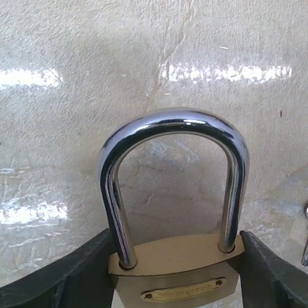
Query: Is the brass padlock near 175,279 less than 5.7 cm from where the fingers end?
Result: Yes.
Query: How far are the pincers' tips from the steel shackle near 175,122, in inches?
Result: 3.3
